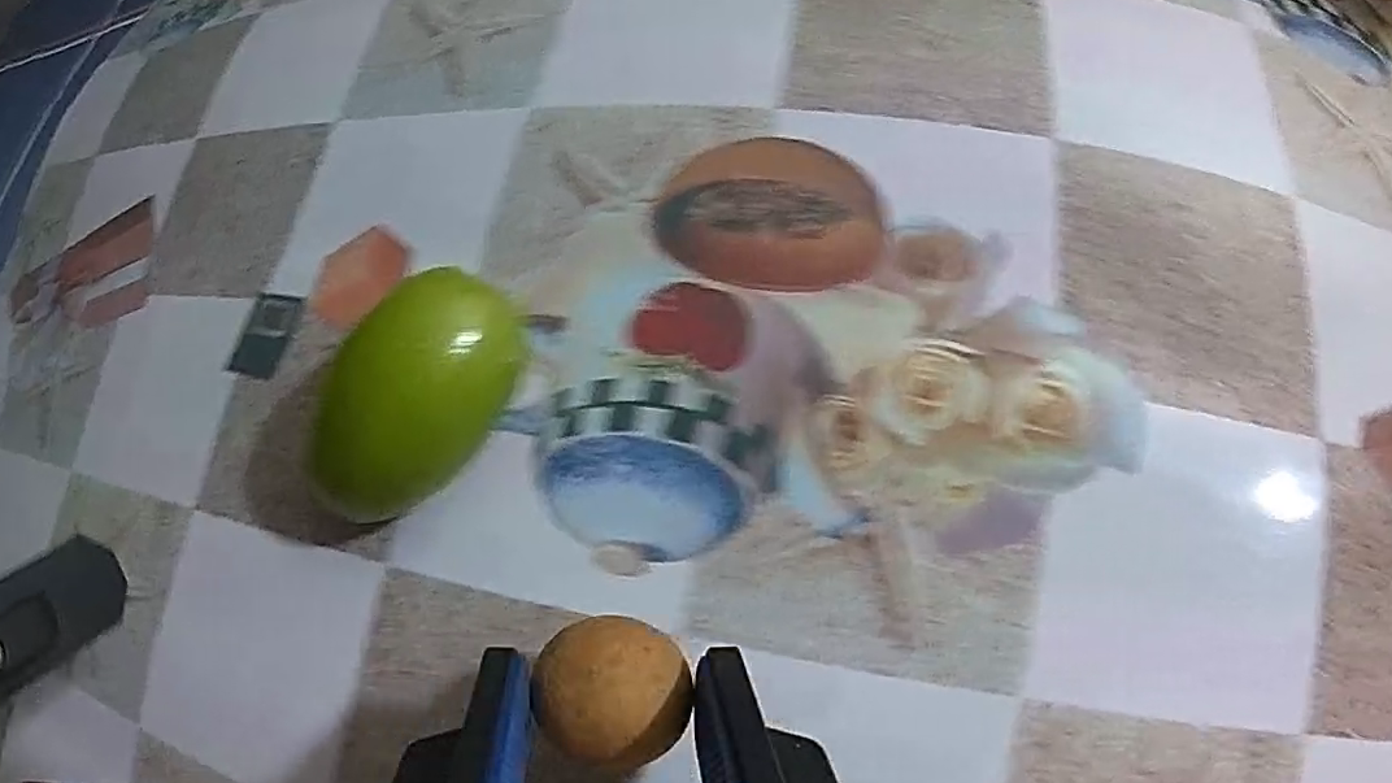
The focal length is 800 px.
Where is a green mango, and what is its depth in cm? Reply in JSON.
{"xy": [416, 410], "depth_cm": 14.7}
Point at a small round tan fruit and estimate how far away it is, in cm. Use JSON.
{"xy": [610, 690], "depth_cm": 12.0}
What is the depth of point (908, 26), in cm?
17.3
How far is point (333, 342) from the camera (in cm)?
19.7
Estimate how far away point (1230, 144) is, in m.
0.139
